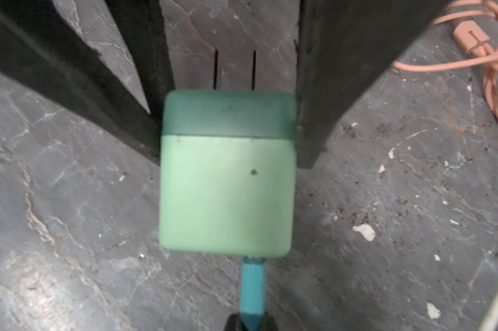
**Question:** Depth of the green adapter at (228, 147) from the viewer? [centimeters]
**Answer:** 7.7

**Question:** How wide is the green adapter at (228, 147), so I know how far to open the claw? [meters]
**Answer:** 0.038

